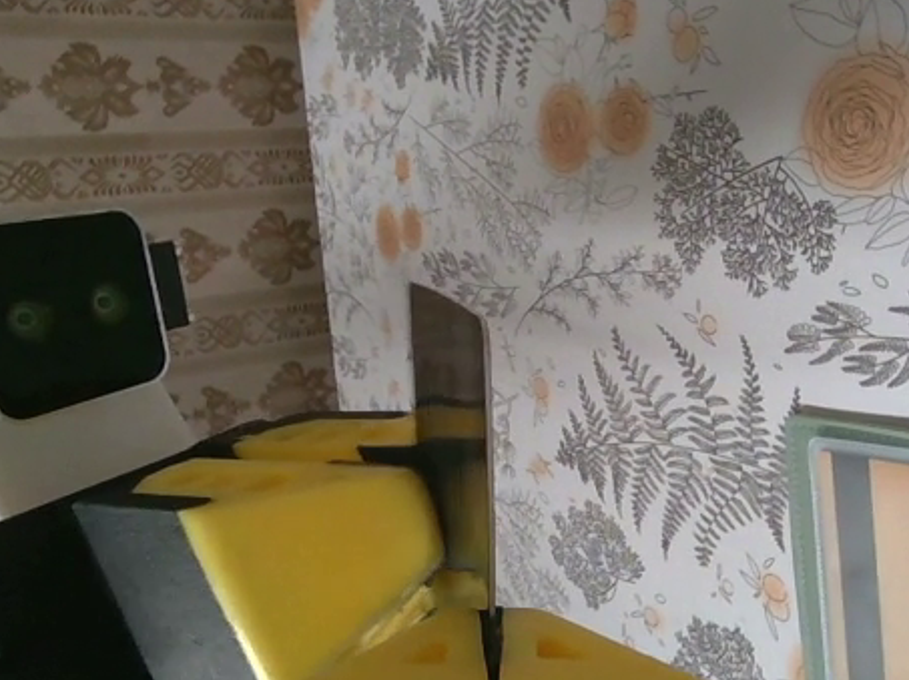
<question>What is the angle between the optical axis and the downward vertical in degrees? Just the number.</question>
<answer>63</answer>
